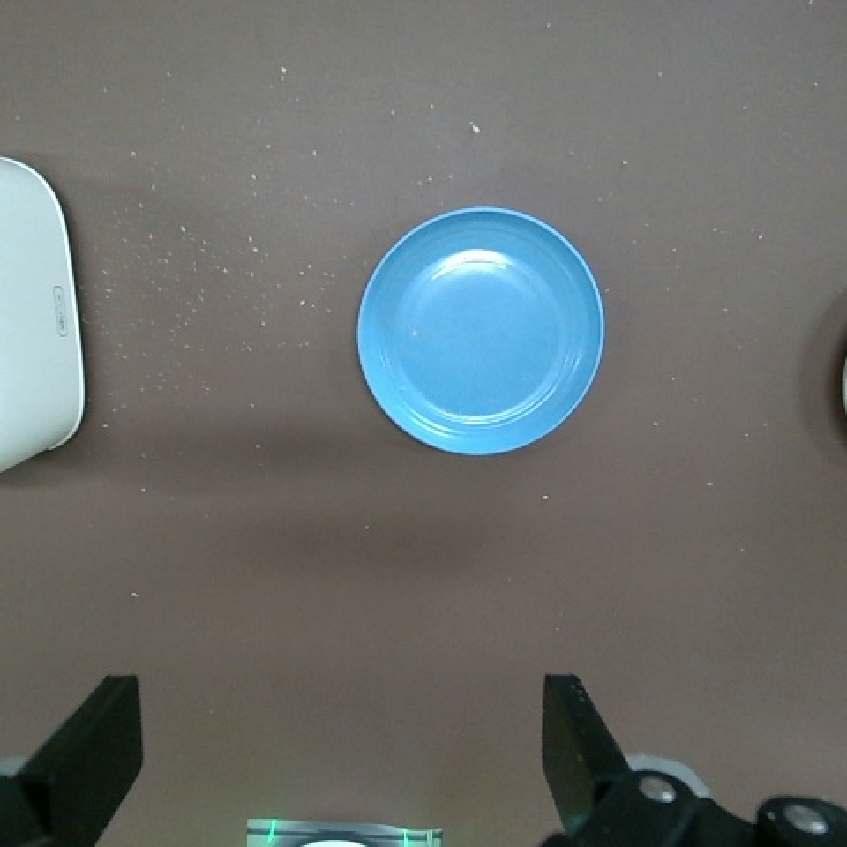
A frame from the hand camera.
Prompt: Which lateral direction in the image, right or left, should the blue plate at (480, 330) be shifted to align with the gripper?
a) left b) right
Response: a) left

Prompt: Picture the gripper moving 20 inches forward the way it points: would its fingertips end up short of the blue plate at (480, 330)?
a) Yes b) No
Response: b) No

